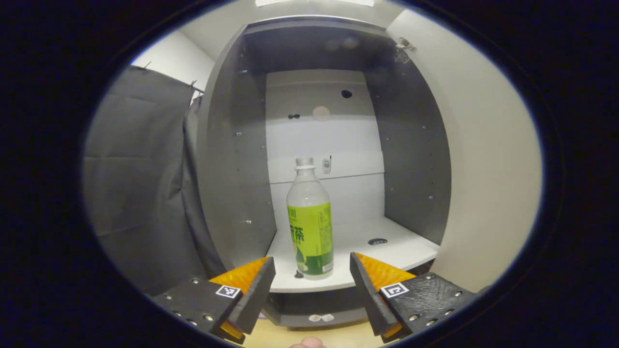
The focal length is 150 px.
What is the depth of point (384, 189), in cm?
48.5
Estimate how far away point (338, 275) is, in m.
0.219
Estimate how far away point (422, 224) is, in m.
0.276
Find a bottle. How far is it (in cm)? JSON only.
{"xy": [308, 201], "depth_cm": 20.6}
